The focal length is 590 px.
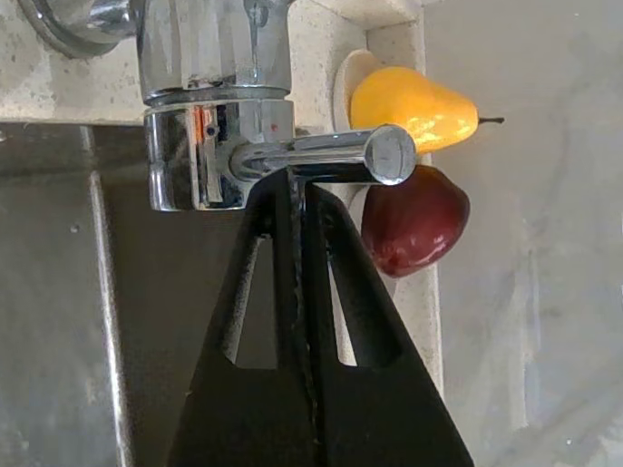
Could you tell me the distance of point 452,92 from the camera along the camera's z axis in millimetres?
489

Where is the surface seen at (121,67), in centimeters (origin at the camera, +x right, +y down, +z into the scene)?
(-8.0, -7.0, 23.8)

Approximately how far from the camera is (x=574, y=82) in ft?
1.603

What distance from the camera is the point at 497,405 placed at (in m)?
0.541

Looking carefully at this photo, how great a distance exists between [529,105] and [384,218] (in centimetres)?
15.9

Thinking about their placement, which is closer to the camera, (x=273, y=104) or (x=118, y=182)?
(x=273, y=104)

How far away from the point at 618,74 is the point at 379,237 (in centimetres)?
22.1

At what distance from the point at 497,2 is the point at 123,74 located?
1.201 ft

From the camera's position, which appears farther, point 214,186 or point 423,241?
point 423,241

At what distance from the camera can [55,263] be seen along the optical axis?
0.479 metres

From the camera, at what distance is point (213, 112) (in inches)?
6.88

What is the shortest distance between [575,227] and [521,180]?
0.054 meters

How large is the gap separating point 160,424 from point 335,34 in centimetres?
36.7

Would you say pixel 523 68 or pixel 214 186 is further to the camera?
pixel 523 68

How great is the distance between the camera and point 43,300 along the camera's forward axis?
1.535 ft

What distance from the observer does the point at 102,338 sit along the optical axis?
524mm

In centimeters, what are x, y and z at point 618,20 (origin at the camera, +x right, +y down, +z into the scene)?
(23.0, -16.2, 47.4)

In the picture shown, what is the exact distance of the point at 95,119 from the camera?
227 mm

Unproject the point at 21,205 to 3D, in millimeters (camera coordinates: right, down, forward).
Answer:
(-234, -23, 448)

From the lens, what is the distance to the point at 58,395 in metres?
0.476

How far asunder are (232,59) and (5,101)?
80mm
